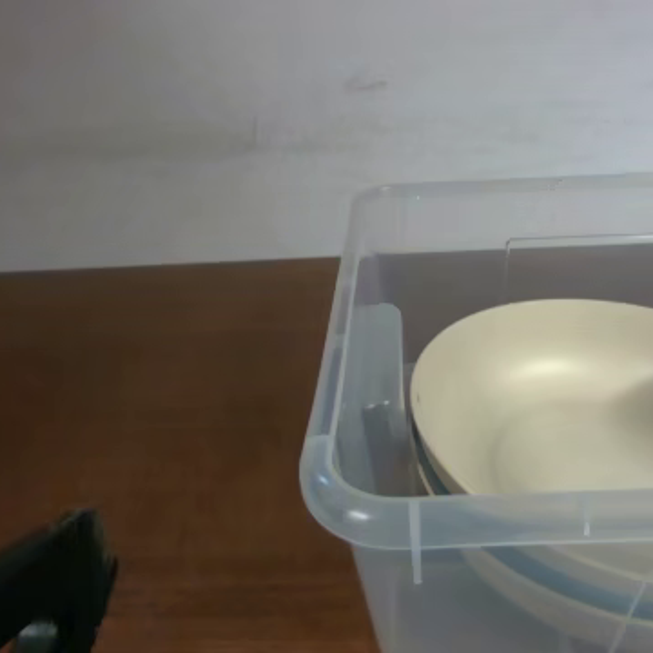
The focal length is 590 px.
- How far are the pincers' tips from the container at pixel <468, 245>? In cm, please.
= 31.4
